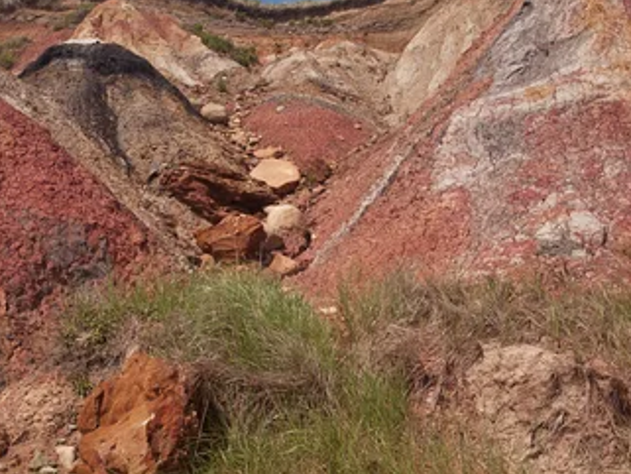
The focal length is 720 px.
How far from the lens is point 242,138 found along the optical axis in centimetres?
1088

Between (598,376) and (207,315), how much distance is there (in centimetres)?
219

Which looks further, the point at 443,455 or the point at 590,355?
the point at 590,355

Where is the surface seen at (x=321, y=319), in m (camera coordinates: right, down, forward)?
(0.04, 0.50, 4.37)

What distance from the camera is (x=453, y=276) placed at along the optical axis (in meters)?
5.16

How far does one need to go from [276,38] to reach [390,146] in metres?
12.0

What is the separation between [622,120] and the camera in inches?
247

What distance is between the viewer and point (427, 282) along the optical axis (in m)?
4.78

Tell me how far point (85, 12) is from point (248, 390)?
20.8m

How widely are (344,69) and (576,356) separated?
12.4m

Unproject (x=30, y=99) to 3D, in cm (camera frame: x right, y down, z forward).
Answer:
(-281, -134, 736)

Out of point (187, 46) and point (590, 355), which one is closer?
point (590, 355)

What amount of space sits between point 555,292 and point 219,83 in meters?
10.7

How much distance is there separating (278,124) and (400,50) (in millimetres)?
8725

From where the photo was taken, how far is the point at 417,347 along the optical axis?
3.98 metres

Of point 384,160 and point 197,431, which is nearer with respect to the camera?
point 197,431

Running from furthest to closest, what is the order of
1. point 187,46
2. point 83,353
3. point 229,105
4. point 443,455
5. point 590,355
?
point 187,46, point 229,105, point 83,353, point 590,355, point 443,455

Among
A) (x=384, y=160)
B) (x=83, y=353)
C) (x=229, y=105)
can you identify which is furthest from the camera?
(x=229, y=105)

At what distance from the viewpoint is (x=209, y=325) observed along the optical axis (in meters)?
4.14

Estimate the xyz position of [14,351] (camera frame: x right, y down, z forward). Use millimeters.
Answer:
(-1930, 735, 4635)

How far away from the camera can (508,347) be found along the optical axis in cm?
390

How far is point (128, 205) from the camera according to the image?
21.2ft

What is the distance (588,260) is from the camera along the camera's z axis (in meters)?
5.08
